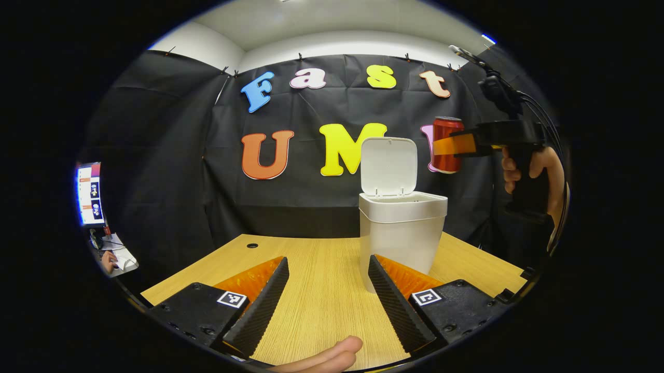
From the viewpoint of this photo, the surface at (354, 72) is 0.755 metres away.
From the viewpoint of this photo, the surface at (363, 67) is 0.748 metres away.
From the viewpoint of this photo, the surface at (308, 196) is 0.731 metres away.
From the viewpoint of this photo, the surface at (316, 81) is 0.750 metres away.
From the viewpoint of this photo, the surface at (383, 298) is 0.094 metres away.
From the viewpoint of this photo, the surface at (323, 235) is 0.724 metres away.
